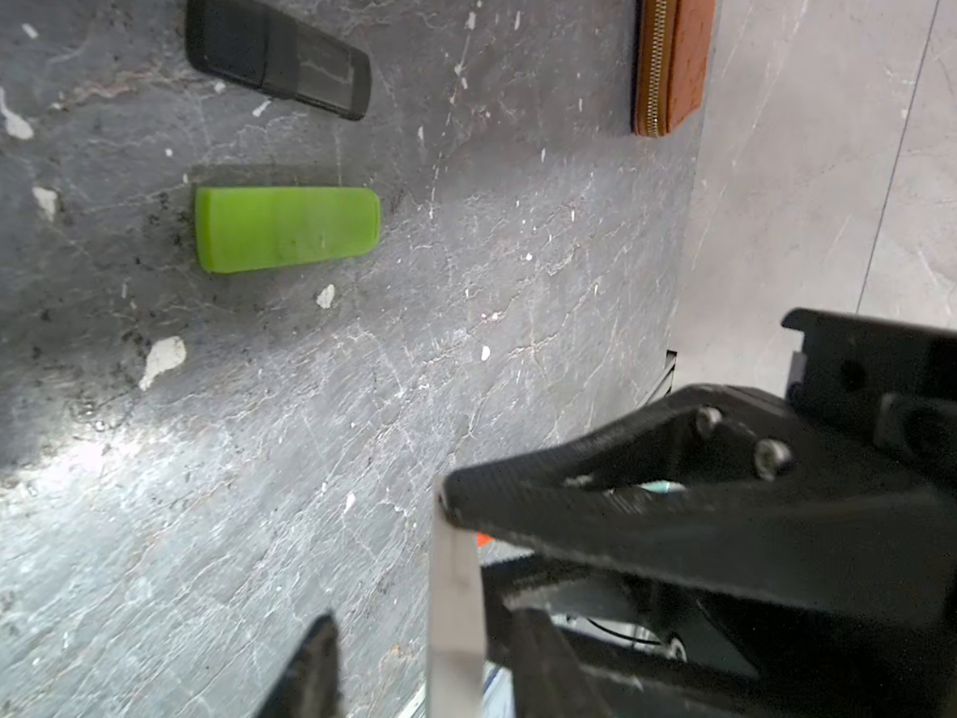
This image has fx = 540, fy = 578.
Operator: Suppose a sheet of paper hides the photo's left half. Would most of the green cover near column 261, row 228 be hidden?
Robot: yes
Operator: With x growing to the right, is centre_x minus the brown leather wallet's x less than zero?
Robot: yes
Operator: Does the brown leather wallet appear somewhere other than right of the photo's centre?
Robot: no
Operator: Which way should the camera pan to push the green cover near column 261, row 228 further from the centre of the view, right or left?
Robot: right
